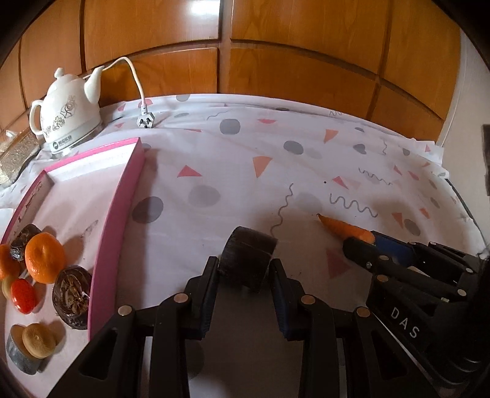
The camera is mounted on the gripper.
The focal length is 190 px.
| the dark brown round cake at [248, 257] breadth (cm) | 2.7 |
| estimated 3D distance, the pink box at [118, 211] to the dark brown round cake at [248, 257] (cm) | 10.3 |
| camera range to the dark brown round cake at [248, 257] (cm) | 10.2 |
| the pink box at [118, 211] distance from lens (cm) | 12.1 |
